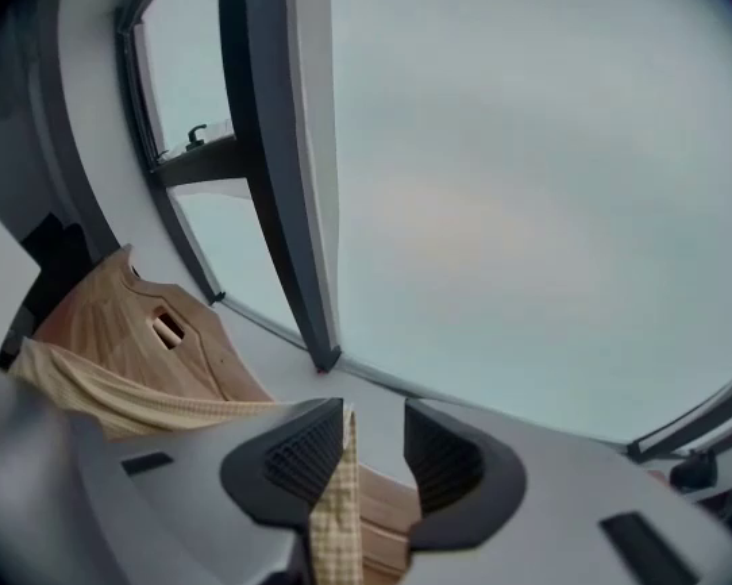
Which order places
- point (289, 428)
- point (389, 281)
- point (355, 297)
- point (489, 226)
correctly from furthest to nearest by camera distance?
point (355, 297), point (389, 281), point (489, 226), point (289, 428)

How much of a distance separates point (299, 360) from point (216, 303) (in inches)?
27.74

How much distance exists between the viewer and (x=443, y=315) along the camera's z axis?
1.557ft

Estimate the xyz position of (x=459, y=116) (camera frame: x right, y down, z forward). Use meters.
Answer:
(0.137, -0.262, 0.232)

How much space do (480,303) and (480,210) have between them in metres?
0.20

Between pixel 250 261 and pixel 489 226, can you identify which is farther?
pixel 250 261

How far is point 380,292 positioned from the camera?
0.53m

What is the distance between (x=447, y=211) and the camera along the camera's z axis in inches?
13.10

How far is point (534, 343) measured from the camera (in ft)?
1.27

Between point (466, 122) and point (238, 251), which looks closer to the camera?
point (466, 122)

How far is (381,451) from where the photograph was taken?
588mm

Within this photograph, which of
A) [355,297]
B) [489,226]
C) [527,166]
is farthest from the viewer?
[355,297]

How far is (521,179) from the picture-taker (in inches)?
9.53

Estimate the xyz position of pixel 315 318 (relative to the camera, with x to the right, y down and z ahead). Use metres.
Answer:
(-0.156, 0.078, 0.613)

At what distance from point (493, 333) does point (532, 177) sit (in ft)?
1.12

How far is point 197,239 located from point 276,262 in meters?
0.75

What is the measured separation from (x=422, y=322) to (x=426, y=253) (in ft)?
0.65

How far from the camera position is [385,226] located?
0.41 m

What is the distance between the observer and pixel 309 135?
34.3cm

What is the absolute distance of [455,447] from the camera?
0.206 feet

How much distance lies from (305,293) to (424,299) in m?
0.31

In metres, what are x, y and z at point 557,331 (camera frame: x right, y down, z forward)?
(0.421, 0.084, 0.343)

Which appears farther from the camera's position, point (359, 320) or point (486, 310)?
point (359, 320)
